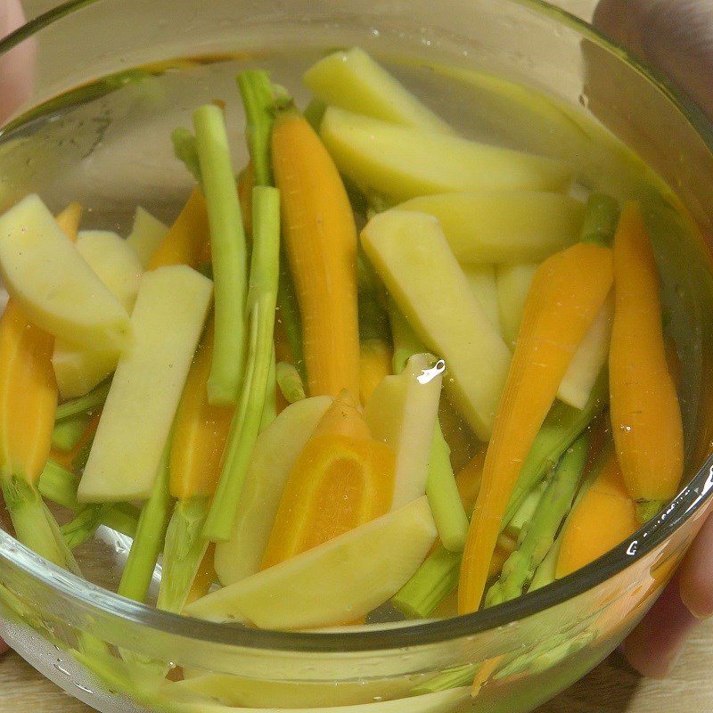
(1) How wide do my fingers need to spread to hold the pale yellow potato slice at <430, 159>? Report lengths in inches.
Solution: 0.6 in.
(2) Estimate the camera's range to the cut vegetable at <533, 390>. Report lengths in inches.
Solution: 12.5 in.
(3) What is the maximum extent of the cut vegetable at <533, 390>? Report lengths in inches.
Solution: 3.6 in.
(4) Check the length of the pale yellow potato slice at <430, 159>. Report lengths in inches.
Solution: 2.6 in.
